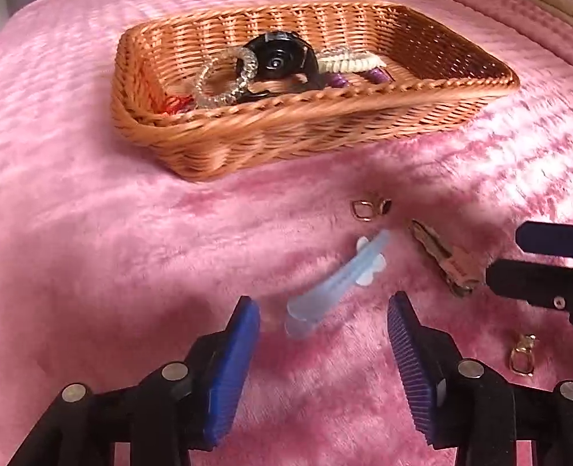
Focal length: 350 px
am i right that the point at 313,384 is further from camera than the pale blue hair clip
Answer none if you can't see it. No
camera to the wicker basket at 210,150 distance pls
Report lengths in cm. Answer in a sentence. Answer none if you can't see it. The camera is separated from the wicker basket at 210,150 by 17.5 centimetres.
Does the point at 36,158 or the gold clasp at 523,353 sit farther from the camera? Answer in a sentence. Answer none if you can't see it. Comparing the gold clasp at 523,353 and the point at 36,158, the more distant object is the point at 36,158.
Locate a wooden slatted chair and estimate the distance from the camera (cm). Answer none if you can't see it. none
